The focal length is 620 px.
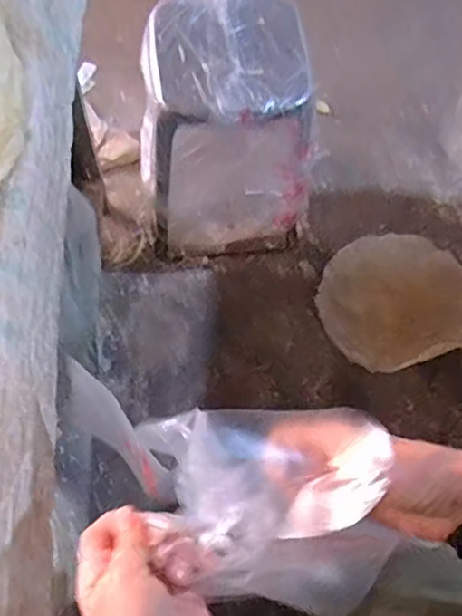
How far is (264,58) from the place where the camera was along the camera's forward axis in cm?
114.9

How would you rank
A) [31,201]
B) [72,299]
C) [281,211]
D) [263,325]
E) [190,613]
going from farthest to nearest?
[263,325], [281,211], [72,299], [31,201], [190,613]

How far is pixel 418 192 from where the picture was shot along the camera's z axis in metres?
1.678

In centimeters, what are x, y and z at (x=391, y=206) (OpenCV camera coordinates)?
(40.9, -25.8, 162.1)

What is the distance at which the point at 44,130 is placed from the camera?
25.58 inches

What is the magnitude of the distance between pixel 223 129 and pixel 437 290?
0.720m

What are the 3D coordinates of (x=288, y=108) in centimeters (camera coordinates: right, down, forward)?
(10.0, -34.7, 111.2)

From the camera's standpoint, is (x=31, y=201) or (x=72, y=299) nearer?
(x=31, y=201)

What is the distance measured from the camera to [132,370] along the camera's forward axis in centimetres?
139.6

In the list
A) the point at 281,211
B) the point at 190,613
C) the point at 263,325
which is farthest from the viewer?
the point at 263,325

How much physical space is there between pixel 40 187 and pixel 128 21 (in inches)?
52.93

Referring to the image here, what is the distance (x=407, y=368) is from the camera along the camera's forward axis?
145.9 centimetres

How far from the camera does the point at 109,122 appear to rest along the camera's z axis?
1.631 m

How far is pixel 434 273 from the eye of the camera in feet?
5.117

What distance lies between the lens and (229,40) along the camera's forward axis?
116.0cm

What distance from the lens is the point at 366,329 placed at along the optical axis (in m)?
1.491

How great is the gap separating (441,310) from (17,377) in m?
1.204

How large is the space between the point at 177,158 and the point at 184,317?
39.5 cm

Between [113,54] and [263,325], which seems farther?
[113,54]

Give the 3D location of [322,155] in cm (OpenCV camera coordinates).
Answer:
(24.6, -40.9, 171.4)

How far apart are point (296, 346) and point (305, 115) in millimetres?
540

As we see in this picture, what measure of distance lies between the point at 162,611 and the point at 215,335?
1.149 meters

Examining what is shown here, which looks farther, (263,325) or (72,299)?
(263,325)
